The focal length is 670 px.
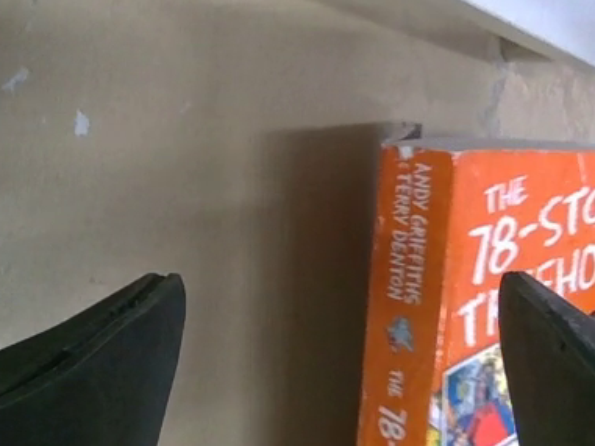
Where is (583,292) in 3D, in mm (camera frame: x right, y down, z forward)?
(97, 24, 220)

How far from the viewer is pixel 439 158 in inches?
6.71

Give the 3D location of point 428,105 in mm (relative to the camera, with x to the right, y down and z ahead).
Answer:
(68, -61, 337)

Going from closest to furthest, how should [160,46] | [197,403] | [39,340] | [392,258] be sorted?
[39,340] → [392,258] → [160,46] → [197,403]

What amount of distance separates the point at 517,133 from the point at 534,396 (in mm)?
342

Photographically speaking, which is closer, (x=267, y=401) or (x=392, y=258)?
(x=392, y=258)

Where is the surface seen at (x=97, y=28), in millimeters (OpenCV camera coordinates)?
(-56, -55, 194)

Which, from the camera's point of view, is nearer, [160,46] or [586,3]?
[160,46]

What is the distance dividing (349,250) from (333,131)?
0.055 metres

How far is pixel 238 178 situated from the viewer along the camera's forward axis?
0.799 ft

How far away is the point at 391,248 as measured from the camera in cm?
18.4

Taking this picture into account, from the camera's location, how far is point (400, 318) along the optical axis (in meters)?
0.186

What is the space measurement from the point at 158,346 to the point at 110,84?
0.308ft

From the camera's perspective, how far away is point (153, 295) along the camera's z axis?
0.132 m

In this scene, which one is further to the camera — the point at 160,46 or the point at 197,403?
the point at 197,403

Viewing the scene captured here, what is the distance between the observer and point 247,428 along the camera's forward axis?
0.267 metres

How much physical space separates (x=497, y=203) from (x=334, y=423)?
6.50 inches

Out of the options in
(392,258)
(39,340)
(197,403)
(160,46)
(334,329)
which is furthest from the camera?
(334,329)

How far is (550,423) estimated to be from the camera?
4.16 inches

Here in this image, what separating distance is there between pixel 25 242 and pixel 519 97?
0.330 m

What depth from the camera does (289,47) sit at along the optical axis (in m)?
0.254

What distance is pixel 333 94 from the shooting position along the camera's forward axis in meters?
0.278
